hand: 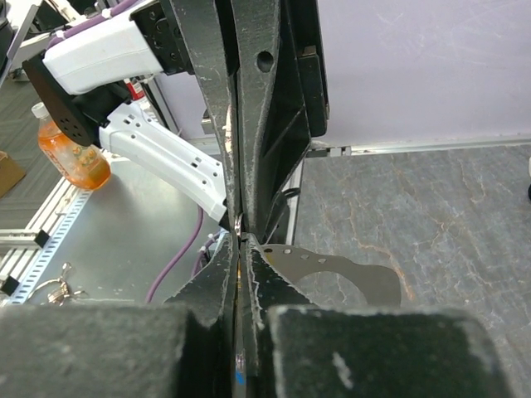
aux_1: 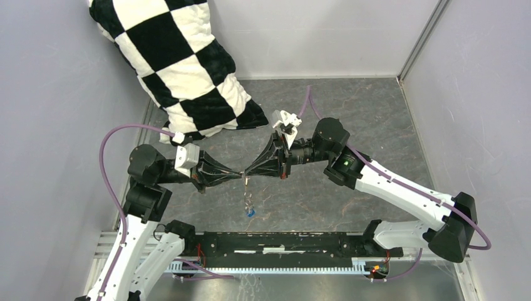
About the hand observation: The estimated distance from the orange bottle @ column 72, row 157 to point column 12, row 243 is 21.5 cm.
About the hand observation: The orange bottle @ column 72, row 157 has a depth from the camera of 70.3 cm.
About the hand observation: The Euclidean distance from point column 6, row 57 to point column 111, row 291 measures 37.4 cm.
